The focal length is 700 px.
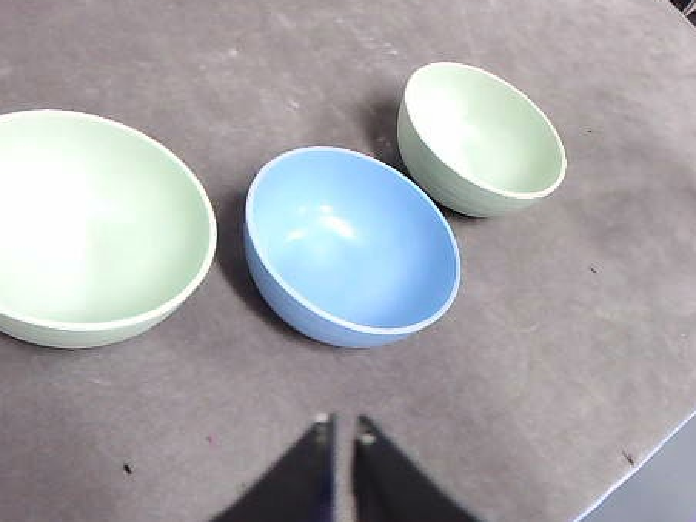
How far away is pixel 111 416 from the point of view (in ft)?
1.143

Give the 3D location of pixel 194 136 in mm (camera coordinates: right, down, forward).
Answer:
(-105, -85, 485)

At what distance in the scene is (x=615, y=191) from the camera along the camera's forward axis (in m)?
0.651

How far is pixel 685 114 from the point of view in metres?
0.800

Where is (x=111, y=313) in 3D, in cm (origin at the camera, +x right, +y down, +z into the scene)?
(-12.5, 2.8, 36.8)

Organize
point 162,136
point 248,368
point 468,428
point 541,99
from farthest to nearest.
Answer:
point 541,99 → point 162,136 → point 468,428 → point 248,368

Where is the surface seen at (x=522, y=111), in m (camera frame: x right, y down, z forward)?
(0.141, -0.120, 0.575)

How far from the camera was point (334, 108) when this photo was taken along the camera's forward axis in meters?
0.564

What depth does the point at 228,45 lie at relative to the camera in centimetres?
55.6

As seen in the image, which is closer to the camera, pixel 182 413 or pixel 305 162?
pixel 182 413

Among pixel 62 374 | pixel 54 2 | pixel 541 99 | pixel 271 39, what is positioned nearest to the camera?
pixel 62 374

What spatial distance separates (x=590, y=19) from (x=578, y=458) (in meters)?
0.591

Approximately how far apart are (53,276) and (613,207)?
1.564ft

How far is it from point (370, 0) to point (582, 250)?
310 mm

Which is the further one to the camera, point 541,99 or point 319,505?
point 541,99

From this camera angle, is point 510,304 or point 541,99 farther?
point 541,99

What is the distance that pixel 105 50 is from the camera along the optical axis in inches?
19.70

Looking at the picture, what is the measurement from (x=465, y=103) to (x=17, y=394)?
0.405 m

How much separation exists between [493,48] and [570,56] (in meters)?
0.109

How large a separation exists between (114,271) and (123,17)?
0.235 meters

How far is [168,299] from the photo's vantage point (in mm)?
351

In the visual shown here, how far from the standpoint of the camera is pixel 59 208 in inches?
15.44

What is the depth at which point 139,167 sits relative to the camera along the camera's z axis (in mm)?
396
